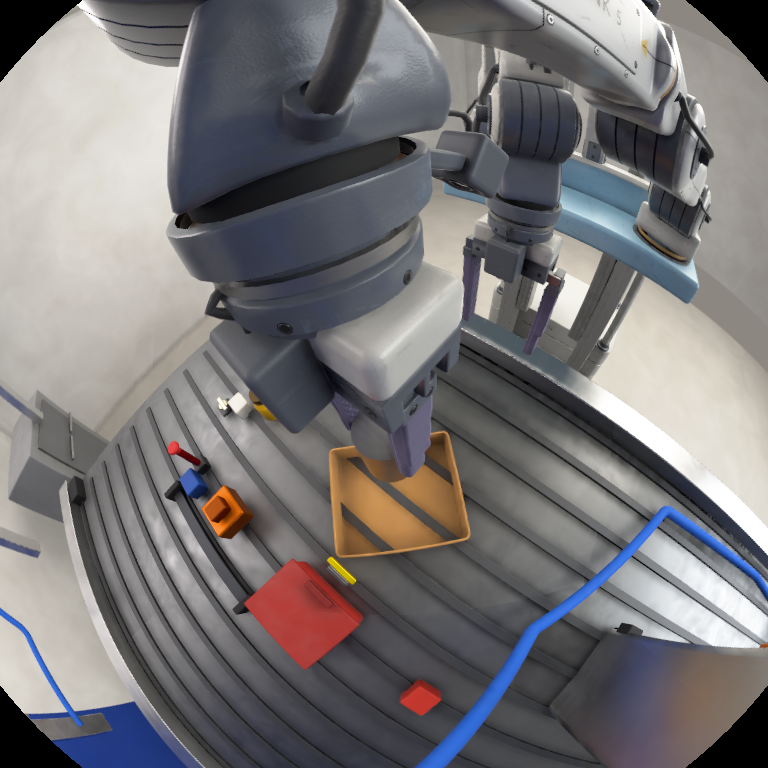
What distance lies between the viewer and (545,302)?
0.258 metres

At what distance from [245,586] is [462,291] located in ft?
1.827

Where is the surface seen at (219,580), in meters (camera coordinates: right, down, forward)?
(-0.305, 0.364, 0.400)

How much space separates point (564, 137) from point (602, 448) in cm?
53.2

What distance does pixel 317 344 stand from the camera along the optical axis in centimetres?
7.5

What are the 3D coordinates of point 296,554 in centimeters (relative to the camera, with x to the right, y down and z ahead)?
(-14.8, 28.9, 42.6)

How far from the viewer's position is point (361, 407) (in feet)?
0.307

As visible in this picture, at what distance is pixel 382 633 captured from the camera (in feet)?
1.121

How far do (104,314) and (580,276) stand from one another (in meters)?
3.777

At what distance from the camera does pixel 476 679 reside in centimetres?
27.0

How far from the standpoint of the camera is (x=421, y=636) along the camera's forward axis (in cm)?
32.7

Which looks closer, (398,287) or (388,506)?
(398,287)

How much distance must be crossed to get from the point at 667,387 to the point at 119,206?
153.33 inches

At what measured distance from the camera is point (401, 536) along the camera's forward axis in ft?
1.398

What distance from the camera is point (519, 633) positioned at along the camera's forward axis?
12.14 inches

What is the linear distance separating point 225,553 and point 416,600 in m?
0.351

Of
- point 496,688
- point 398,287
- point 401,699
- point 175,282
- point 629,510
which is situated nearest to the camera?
point 398,287

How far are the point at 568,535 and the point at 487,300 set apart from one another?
1765 millimetres

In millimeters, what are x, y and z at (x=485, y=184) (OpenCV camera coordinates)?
(41, -81, 95)

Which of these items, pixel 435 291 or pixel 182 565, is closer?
pixel 435 291

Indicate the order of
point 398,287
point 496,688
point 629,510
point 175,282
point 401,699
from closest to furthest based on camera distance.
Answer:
point 398,287 → point 496,688 → point 401,699 → point 629,510 → point 175,282

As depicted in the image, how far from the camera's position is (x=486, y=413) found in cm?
53.0

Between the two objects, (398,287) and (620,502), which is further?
(620,502)
